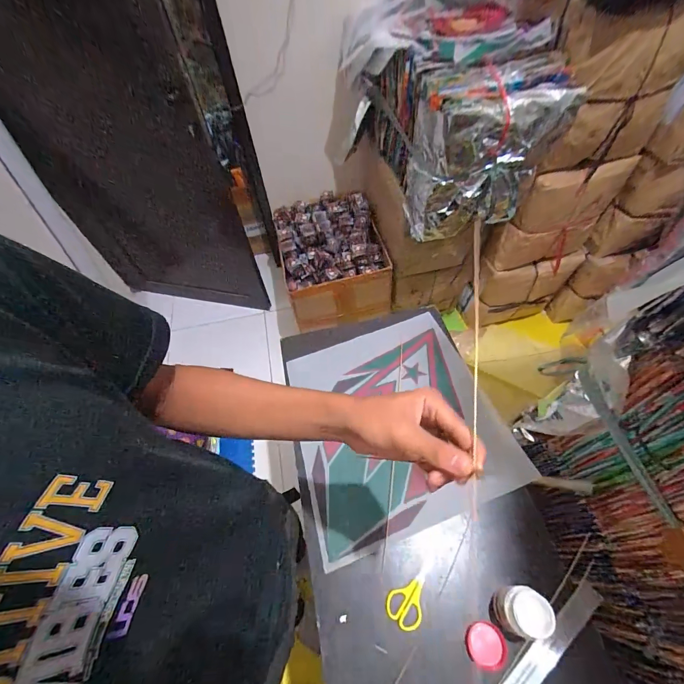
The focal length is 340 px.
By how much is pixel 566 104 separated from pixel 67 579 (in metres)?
1.154

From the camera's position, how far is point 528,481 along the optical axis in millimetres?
603

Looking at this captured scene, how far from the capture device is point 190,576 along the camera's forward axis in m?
0.353

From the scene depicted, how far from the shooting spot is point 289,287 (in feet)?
4.658

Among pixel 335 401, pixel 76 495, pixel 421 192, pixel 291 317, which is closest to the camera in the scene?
pixel 76 495

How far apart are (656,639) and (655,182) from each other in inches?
52.62

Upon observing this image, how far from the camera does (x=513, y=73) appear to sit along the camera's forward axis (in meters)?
0.822

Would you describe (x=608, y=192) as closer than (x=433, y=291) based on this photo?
Yes

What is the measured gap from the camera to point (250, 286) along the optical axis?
1819mm

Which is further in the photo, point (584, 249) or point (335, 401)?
point (584, 249)

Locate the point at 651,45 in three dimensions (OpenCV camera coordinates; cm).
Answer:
(75.8, -72.7, 82.2)

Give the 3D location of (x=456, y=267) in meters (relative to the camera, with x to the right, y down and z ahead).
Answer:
(0.478, -0.310, 1.400)

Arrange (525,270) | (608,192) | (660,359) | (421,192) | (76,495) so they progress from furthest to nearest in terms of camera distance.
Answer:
(525,270) > (608,192) > (421,192) > (660,359) > (76,495)

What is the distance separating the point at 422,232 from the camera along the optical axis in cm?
111.5

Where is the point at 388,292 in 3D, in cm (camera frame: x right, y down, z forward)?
(18.8, -20.2, 135.7)

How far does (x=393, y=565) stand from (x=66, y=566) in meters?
0.504

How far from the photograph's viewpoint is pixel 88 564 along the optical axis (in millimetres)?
180

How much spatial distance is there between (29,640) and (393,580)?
50.5cm

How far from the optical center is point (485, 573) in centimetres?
53.3

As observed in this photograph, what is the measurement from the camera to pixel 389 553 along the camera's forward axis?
556 millimetres

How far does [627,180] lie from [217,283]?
5.910 ft

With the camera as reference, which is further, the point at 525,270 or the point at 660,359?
the point at 525,270

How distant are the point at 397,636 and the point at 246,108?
1.858 meters
